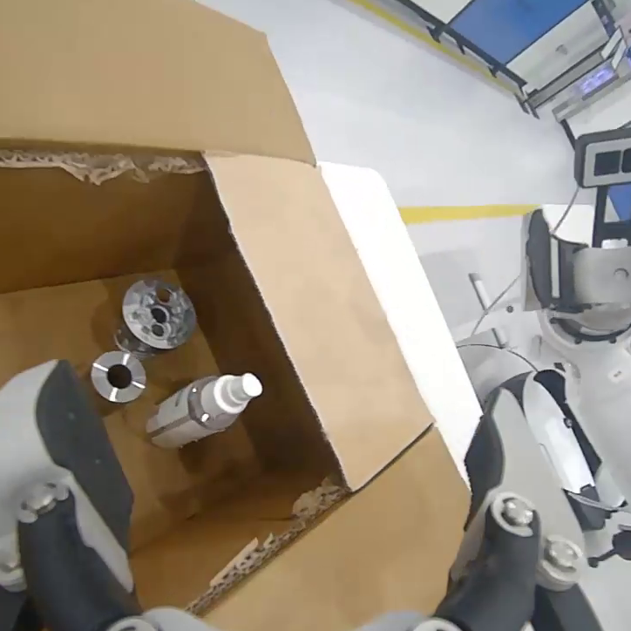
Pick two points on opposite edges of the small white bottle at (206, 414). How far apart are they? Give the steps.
Actual size ~ 3.8 cm
Opposite edges: (194, 382), (214, 434)
Size in the image = sqrt((214 - 194)**2 + (434 - 382)**2) = 56 px
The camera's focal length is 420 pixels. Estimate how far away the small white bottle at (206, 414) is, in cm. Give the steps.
Distance = focal length * actual size / size in the image = 420 * 3.8 / 56 = 28.5 cm
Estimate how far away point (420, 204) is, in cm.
227.6
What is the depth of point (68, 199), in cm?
23.2
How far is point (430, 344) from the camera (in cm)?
68.2
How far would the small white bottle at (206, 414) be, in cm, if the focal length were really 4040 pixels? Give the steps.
Distance = focal length * actual size / size in the image = 4040 * 3.8 / 56 = 274.1 cm
